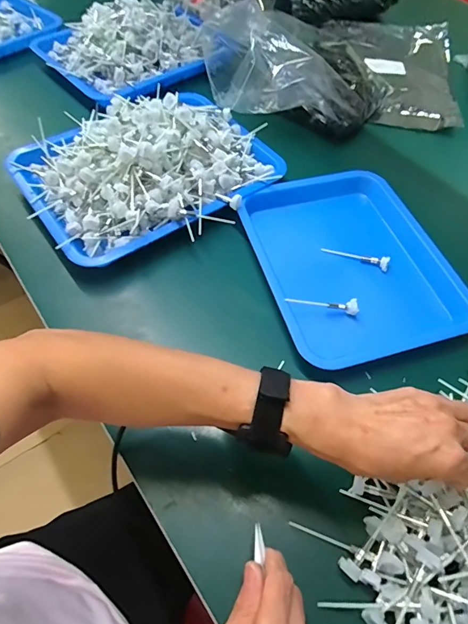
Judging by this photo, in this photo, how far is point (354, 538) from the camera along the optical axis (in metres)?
0.35

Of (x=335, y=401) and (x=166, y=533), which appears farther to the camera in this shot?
(x=166, y=533)

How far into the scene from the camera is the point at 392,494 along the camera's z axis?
0.36 m

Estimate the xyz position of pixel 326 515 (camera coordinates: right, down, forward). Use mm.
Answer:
(83, 183, 365)

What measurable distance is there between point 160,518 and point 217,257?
29.5 cm

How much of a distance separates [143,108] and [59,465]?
39.43 inches

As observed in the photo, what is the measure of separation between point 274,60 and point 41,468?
44.57 inches

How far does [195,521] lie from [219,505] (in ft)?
0.08

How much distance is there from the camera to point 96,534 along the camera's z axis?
49.5 centimetres

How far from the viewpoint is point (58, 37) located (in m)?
0.80

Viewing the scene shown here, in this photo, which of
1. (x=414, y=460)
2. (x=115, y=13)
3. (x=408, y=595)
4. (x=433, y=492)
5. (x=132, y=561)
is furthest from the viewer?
(x=115, y=13)

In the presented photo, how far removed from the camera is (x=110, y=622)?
403 millimetres

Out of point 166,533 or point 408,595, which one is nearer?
point 408,595

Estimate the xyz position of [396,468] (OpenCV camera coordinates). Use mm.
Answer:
(112, 108, 277)

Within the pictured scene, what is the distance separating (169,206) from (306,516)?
0.38 metres

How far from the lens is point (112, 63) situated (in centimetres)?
70.8

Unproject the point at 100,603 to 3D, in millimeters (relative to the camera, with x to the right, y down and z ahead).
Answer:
(-136, 297, 419)

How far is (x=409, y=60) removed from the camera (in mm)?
834

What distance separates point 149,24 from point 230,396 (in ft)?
2.50

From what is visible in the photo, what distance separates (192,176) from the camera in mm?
539

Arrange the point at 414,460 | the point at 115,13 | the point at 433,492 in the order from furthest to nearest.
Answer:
1. the point at 115,13
2. the point at 433,492
3. the point at 414,460

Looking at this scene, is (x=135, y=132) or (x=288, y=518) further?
(x=135, y=132)

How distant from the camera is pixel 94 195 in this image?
51.2 centimetres
